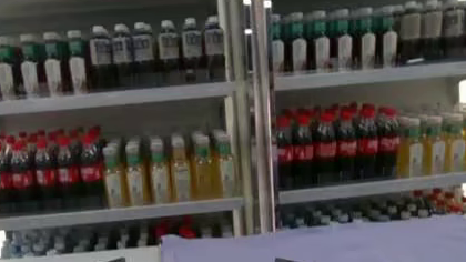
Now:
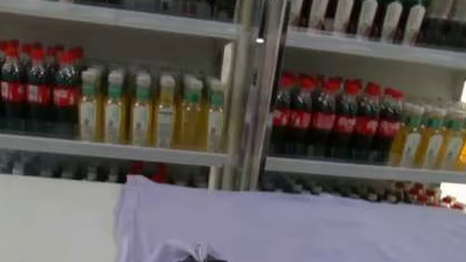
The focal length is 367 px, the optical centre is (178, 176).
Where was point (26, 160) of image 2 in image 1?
[64, 233]
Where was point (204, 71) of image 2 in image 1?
[210, 124]
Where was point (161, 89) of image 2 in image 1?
[173, 150]
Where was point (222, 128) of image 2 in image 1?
[234, 173]
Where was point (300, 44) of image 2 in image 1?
[288, 87]
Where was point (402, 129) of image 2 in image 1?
[403, 142]
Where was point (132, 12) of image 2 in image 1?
[137, 90]
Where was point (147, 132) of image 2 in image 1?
[167, 190]
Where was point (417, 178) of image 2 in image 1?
[429, 184]
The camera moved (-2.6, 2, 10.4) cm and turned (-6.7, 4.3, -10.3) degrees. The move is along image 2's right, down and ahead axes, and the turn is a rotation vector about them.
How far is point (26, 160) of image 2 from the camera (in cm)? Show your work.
Same point in image 1: (64, 233)
Lens distortion: small
Corrected for the turn = (64, 233) rotated by (6.7, -4.3, 10.3) degrees = (29, 167)
Parallax in y = 167 - 160 = 7 px, too small to triangulate
Depth ~ 123.0 cm
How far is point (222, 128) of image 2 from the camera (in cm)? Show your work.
Same point in image 1: (234, 173)
Lens distortion: small
Corrected for the turn = (234, 173) rotated by (6.7, -4.3, 10.3) degrees = (210, 138)
Parallax in x = 210 - 222 = -12 px
Pixels from centre = 210 - 178 = 32 px
Depth = (focal length * move right - pixels from centre * move ahead) / parallax = (367 * (-2.6) - 32 * 10.4) / (-12) = (-954.2 - 332.8) / (-12) = -1287 / (-12) = 107.2 cm
